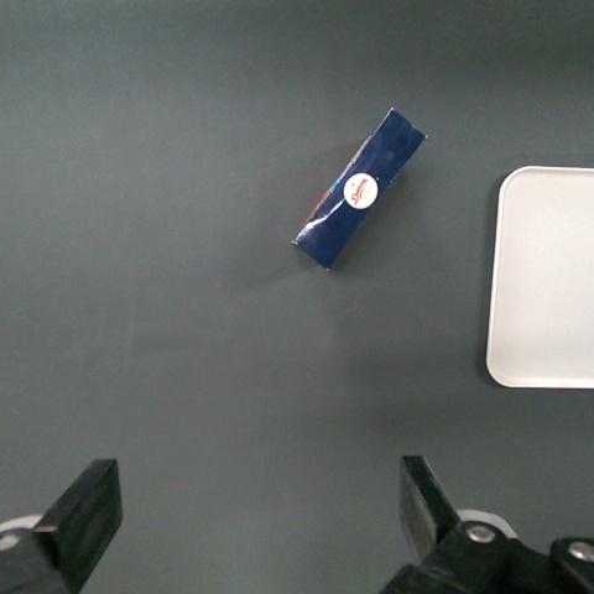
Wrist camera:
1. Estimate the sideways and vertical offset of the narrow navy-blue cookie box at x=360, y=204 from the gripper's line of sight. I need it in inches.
3.1 inches to the right / 3.8 inches up.
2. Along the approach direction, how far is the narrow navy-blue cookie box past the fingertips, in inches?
11.9 inches.
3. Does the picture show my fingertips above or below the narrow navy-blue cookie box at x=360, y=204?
Below.
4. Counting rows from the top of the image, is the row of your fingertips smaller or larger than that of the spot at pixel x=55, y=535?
Smaller.
